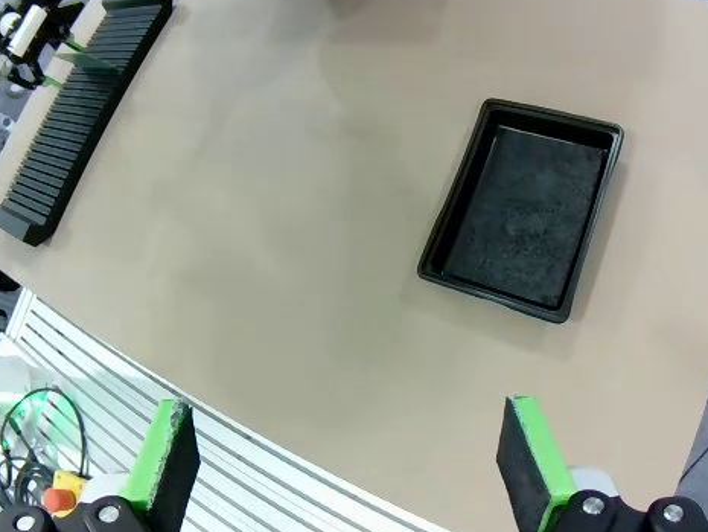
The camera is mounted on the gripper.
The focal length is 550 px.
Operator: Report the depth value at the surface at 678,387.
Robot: Somewhere near 0.391 meters.
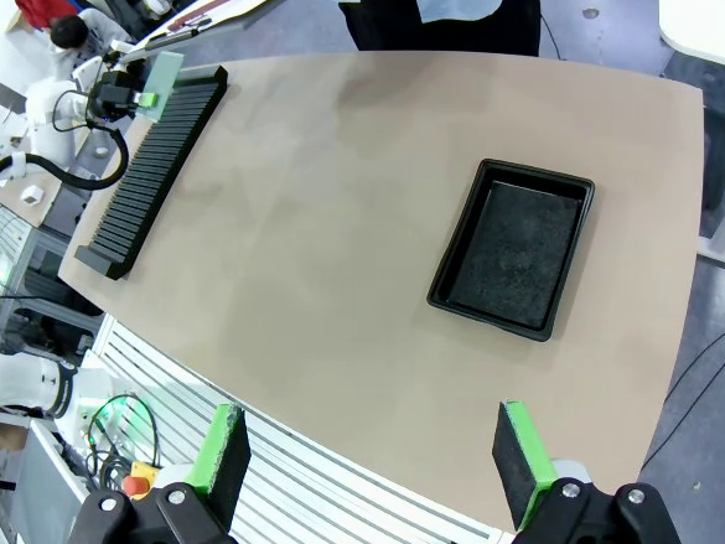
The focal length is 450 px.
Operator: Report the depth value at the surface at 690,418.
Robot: Somewhere near 0.950 meters.
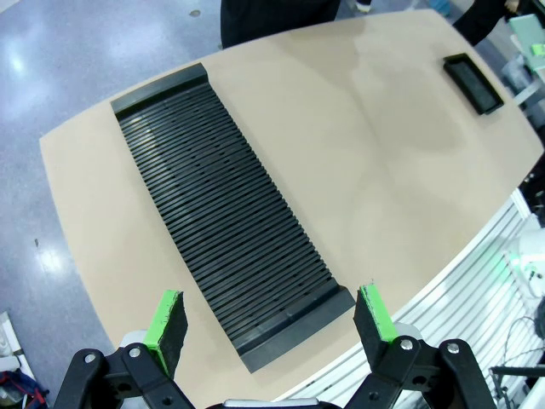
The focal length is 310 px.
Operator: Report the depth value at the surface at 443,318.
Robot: Somewhere near 0.635 meters.
